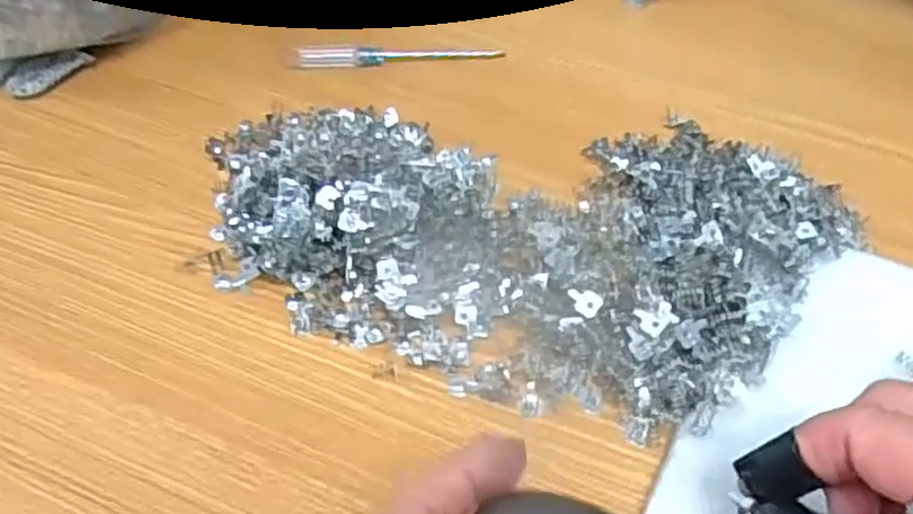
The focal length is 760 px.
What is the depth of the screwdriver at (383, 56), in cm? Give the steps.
Opposite edges: (294, 56), (505, 56)
Real span across the view ≈ 11.7 cm
Apparent span = 505 - 294 = 211 px
Depth = focal length · real span / apparent span = 760 · 11.7 / 211 = 42.1 cm
